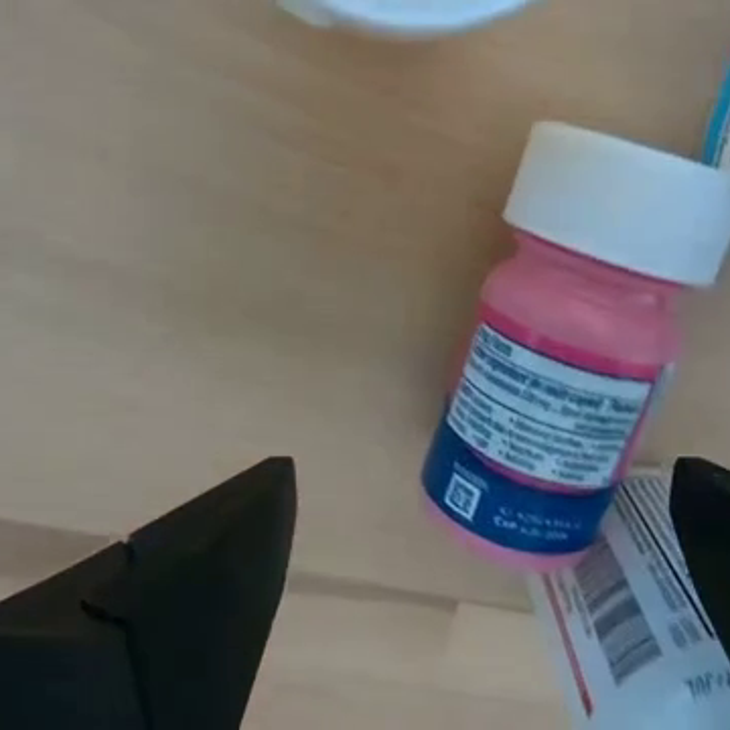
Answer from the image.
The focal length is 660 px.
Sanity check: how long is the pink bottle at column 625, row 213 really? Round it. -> 3 in.
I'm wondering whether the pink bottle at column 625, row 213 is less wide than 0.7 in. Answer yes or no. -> No.
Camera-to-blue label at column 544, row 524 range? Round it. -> 5 in.
